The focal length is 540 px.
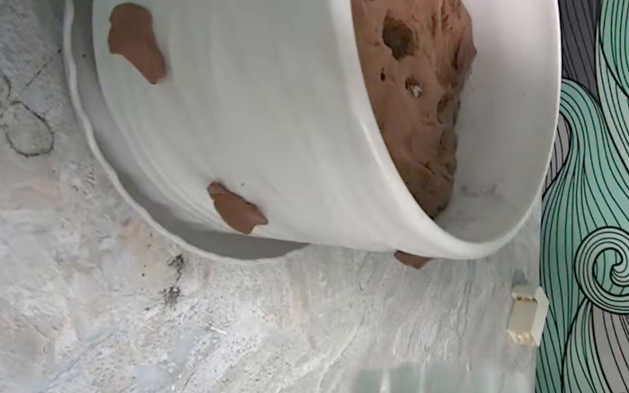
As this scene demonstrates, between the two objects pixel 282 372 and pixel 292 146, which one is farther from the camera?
pixel 282 372

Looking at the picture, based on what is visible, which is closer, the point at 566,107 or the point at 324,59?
the point at 324,59

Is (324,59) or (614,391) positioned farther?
(614,391)

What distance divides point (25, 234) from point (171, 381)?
4.06 inches

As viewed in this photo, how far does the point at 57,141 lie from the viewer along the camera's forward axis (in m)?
0.284

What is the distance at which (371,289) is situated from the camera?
0.437m

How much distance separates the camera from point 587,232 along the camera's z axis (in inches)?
28.57

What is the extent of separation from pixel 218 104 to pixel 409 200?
0.079m

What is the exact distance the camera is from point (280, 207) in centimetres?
23.1

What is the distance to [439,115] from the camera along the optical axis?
31.3 cm

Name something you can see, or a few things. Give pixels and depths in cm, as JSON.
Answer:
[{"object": "white saucer", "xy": [126, 184], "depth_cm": 29.3}]

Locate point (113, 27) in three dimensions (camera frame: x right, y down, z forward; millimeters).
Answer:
(-74, -63, 232)

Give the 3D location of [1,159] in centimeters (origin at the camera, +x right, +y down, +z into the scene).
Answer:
(-12.5, -1.7, 27.1)

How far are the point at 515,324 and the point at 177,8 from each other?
1.778ft

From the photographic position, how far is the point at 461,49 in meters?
0.325

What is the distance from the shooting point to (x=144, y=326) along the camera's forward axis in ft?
1.033

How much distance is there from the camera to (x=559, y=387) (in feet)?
2.439

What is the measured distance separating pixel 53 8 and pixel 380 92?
152mm
